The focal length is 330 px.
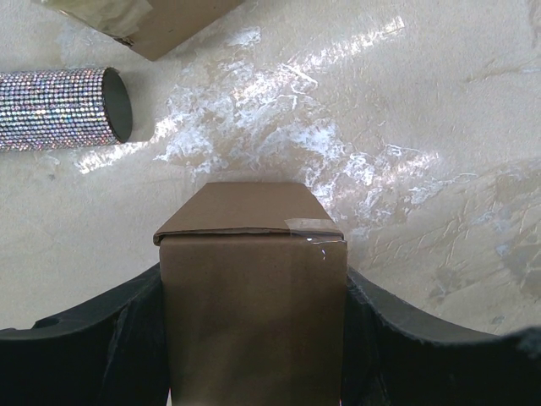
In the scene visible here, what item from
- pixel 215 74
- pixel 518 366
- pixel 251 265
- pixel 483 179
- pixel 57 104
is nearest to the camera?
pixel 518 366

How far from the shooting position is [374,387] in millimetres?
79

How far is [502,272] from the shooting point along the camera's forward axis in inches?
8.81

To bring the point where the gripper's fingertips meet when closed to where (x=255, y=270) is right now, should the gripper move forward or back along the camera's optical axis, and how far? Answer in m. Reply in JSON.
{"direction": "back", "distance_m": 0.043}

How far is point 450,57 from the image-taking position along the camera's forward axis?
190 mm

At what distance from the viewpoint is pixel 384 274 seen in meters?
0.22

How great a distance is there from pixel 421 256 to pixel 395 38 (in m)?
0.14

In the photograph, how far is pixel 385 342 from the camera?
72 mm

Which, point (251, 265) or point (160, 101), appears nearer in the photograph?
point (251, 265)

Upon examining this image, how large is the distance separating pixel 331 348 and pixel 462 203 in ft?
0.49

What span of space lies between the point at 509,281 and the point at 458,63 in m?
0.15

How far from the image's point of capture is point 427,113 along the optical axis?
19.7 centimetres

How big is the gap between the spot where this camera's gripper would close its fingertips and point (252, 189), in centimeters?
4.4

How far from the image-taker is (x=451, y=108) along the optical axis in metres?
0.20

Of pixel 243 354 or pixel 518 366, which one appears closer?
pixel 518 366

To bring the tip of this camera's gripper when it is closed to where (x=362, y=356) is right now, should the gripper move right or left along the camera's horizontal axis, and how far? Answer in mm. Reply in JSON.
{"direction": "right", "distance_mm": 32}

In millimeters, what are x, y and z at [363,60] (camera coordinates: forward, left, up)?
(189, -51, 84)

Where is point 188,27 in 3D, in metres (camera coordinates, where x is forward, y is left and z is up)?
(0.168, 0.045, 0.091)

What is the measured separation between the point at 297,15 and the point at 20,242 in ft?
0.71

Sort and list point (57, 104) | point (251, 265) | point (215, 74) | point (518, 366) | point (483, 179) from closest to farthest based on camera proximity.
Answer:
point (518, 366)
point (251, 265)
point (57, 104)
point (215, 74)
point (483, 179)

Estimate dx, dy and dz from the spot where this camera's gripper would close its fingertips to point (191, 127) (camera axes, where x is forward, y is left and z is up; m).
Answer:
(0.045, 0.041, 0.070)

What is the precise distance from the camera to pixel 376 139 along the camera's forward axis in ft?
0.65

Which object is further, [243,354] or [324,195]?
[324,195]

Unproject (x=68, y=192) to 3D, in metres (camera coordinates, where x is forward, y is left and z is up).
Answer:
(0.199, 0.127, 0.008)

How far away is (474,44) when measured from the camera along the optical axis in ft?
0.62

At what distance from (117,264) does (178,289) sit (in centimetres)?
12.8

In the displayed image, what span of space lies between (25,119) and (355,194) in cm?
17.9
